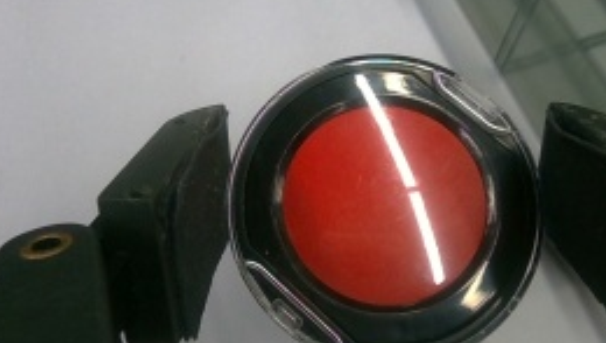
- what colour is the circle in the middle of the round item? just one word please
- red
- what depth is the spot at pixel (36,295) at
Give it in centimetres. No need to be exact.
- Roughly 6 cm
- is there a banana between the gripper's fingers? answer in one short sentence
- no, there's no banana between the fingers.
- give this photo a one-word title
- compact
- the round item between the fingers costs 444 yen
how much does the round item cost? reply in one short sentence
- it costs 444 yen.
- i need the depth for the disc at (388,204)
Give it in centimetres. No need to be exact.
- Roughly 9 cm
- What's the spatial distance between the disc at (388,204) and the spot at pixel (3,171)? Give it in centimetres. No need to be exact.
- Roughly 13 cm
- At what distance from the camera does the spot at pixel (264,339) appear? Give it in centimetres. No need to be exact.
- Roughly 14 cm
